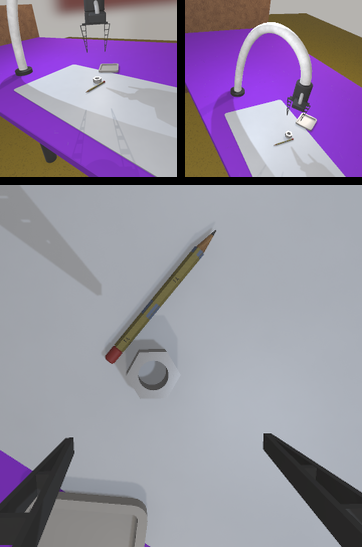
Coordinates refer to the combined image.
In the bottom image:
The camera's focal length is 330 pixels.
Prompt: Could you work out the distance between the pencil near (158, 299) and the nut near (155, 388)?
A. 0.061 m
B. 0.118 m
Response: A

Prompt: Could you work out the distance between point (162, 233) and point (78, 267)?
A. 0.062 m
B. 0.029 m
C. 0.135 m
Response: A

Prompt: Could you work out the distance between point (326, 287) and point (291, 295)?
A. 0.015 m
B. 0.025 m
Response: B

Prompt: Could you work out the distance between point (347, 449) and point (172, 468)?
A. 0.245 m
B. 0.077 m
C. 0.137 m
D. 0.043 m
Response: C

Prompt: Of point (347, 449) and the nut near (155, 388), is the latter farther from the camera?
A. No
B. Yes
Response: A

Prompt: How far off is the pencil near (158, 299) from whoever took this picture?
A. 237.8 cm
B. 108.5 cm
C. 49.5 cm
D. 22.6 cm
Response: D

